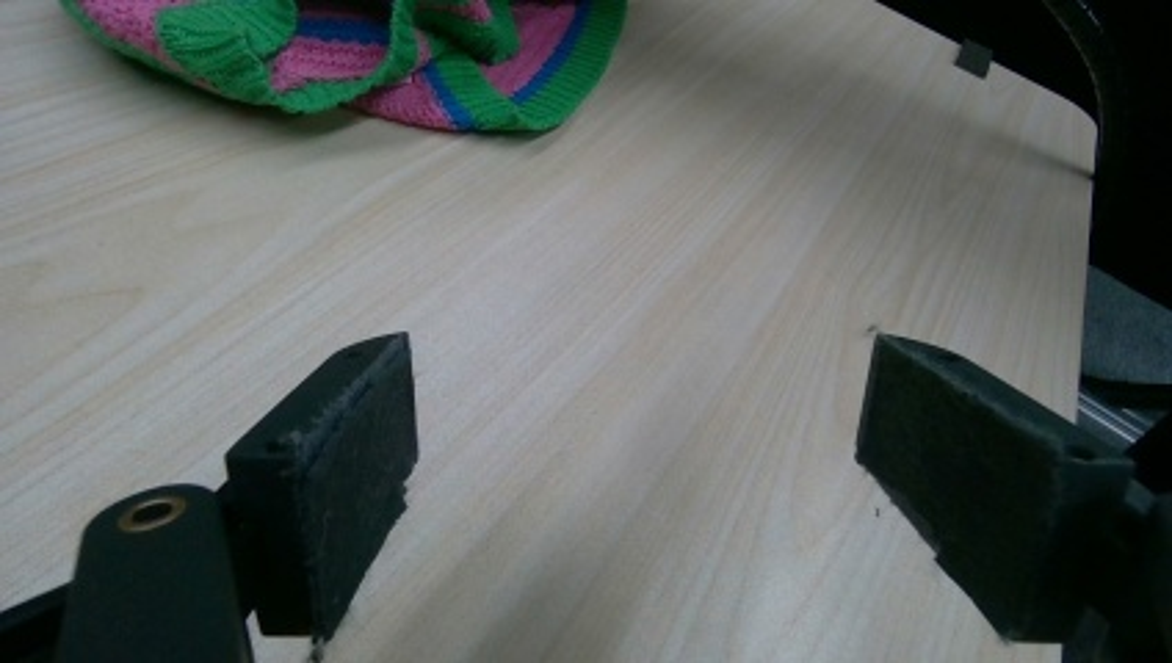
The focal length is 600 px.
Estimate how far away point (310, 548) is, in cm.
6.4
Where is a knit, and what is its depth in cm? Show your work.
Pixel: (454, 64)
Endpoints: (156, 66), (603, 66)
Size in pixels = 603 − 156 = 447 px
True size ≈ 16.3 cm
Distance = focal length × true size / size in pixels = 600 × 16.3 / 447 = 21.9 cm
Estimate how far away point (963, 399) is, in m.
0.075
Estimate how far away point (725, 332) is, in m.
0.188
